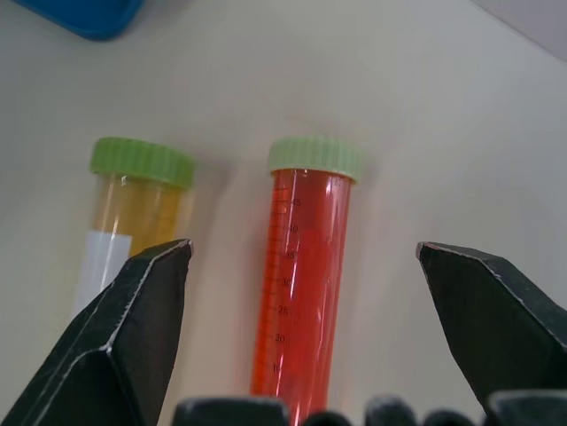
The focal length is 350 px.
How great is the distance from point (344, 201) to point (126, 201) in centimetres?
7.9

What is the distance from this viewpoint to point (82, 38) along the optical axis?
0.485 ft

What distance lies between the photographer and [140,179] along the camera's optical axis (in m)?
0.125

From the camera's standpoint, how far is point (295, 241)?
0.409 feet

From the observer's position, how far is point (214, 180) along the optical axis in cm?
14.4

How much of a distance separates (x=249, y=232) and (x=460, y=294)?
83mm

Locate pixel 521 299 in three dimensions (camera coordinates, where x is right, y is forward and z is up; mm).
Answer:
(45, 64, -16)

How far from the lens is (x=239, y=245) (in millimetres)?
142

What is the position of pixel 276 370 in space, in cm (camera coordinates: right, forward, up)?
(-0.1, 12.2, -5.6)

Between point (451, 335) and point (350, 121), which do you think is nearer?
point (451, 335)

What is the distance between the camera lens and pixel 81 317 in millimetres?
62

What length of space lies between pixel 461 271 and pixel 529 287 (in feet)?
0.050

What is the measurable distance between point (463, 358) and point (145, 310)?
7.1cm

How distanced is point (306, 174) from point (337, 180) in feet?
0.039

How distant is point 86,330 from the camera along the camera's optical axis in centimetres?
5.9

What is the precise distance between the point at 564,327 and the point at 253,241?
0.338ft

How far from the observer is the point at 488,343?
2.79 inches

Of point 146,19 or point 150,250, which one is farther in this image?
point 146,19

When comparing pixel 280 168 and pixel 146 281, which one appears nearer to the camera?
pixel 146 281

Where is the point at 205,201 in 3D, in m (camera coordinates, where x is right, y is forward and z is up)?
(-0.030, 0.143, 0.005)

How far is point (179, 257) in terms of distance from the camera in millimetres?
91
